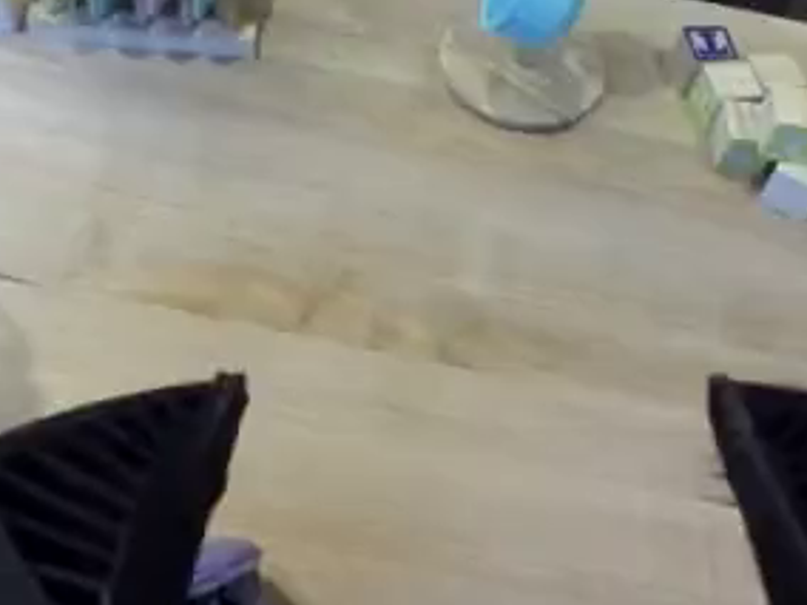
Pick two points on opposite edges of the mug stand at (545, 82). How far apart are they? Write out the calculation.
Actual size ≈ 9.7 cm
Edges: (441, 70), (602, 89)
Size in the image = √((602 − 441)² + (89 − 70)²) = 162 px
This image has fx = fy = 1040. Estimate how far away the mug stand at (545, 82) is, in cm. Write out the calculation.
Distance = focal length × actual size / size in the image = 1040 × 9.7 / 162 = 62.3 cm
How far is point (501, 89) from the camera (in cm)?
61.3
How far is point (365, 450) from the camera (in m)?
0.485
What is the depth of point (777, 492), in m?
0.145
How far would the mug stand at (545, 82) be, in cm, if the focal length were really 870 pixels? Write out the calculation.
Distance = focal length × actual size / size in the image = 870 × 9.7 / 162 = 52.1 cm
